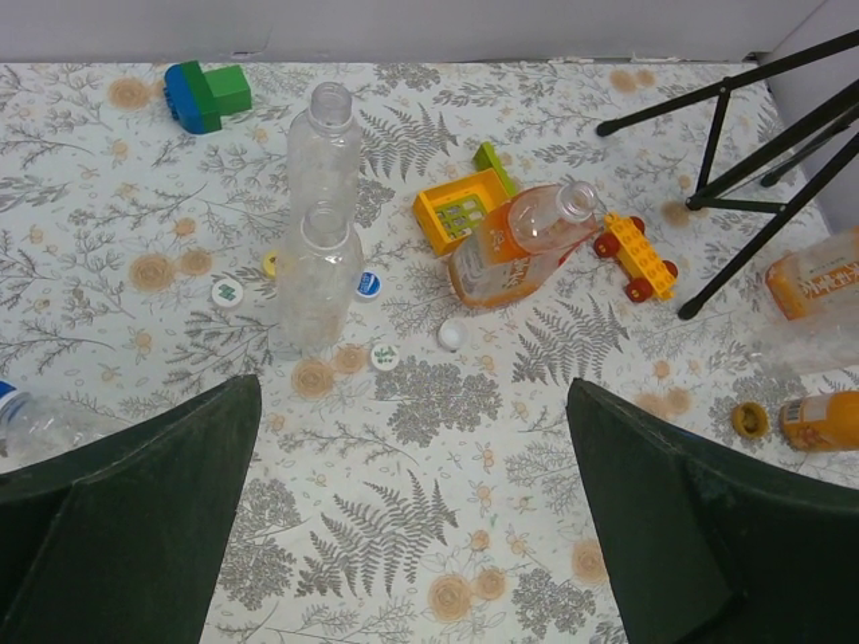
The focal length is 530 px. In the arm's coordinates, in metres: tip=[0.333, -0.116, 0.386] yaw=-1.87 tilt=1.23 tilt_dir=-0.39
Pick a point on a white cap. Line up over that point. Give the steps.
White cap: at (454, 332)
Spot straight below the gripper: (318, 475)
Error right in the image ≈ 0.125 m
Error up in the image ≈ 0.141 m
Image right, in the arm's axes = (cos(yaw), sin(yaw)) = (cos(-1.87), sin(-1.87)) = (-0.295, -0.956)
Image up, in the arm's axes = (-sin(yaw), cos(yaw)) = (0.956, -0.295)
Move = error right × image right + error up × image up = 0.125 × (-0.295, -0.956) + 0.141 × (0.956, -0.295) = (0.098, -0.161) m
Goal = tip + move = (0.333, -0.116) + (0.098, -0.161) = (0.431, -0.277) m
Length of the move = √(0.098² + (-0.161)²) = 0.188 m
Lined up before the move (within 0.02 m)? 0.188 ≥ 0.02, so no
